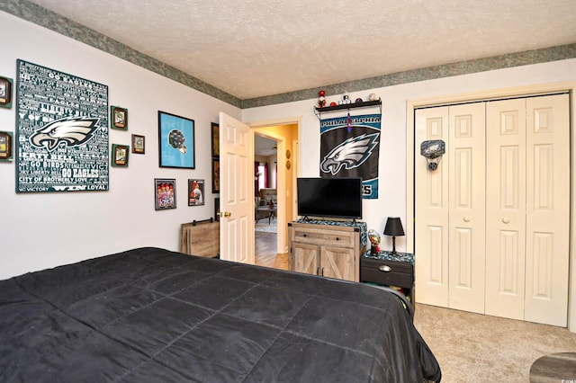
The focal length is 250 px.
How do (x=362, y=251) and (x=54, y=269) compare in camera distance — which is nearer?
(x=54, y=269)

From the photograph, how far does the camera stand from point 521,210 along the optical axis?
249 cm

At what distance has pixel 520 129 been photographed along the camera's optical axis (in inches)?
97.4

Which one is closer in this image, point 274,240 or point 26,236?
point 26,236

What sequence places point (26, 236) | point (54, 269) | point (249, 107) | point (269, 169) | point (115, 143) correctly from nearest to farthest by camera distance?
point (54, 269) → point (26, 236) → point (115, 143) → point (249, 107) → point (269, 169)

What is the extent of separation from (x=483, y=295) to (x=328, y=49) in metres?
2.91

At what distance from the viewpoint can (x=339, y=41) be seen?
7.39 ft

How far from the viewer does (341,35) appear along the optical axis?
2154 millimetres

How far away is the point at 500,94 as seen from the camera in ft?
8.18

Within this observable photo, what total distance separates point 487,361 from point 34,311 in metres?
2.73

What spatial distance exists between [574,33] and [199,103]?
11.9ft

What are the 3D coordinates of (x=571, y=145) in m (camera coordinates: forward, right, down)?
(2.33, 2.60, -0.43)

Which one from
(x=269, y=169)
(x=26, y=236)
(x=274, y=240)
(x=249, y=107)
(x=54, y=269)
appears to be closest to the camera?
(x=54, y=269)

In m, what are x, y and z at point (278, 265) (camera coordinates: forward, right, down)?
(4.10, -0.15, 1.20)

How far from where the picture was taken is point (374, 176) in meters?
3.04

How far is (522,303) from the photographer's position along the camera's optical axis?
97.3 inches

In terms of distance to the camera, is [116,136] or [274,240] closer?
[116,136]

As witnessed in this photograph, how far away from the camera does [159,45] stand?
2318 millimetres

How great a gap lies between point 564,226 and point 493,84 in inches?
59.1

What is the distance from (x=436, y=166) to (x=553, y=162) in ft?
3.18

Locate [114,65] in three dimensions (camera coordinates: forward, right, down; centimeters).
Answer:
(223, -152, -111)

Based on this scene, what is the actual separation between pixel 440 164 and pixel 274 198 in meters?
7.69

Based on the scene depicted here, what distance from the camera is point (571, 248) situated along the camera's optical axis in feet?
7.61
